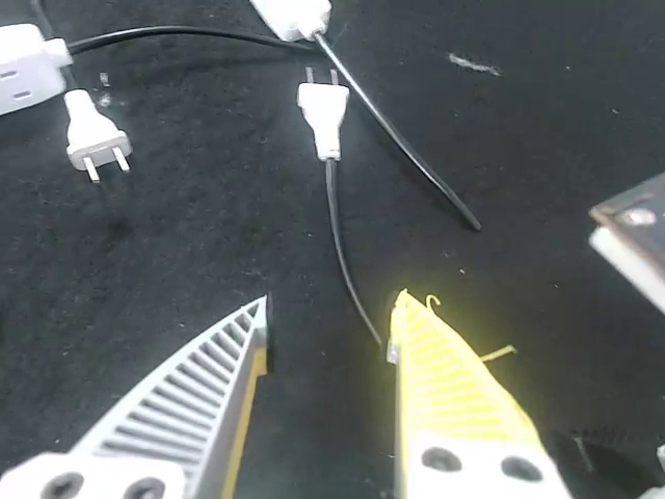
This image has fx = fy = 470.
**Question:** Check whether point (582,271) lies at a greater depth than point (376,369). (Y/N)
**Answer:** Y

**Question:** The white outlet socket seen at (24,68) is how far from the camera? Reply in plain English.
**Answer:** 0.197m or so.

**Question:** quick check: point (468,150) or point (130,367) closer to cam? Reply in plain English.
**Answer:** Point (130,367) is closer.

**Question:** Tell me the distance from the viewpoint to point (108,339). Reply in plain English.
**Answer:** It's about 0.179m away.

**Question:** How far off is point (114,357) from whoever took this picture? Reply in plain English.
**Answer:** The depth is 0.177m.

**Question:** What's the 3D distance the white outlet socket seen at (24,68) to point (114,357)? Reply in plain English.
**Answer:** 0.126m

**Question:** How far into the scene is point (510,111), counting from the camera? Reply in plain English.
**Answer:** I'd say 0.253m.

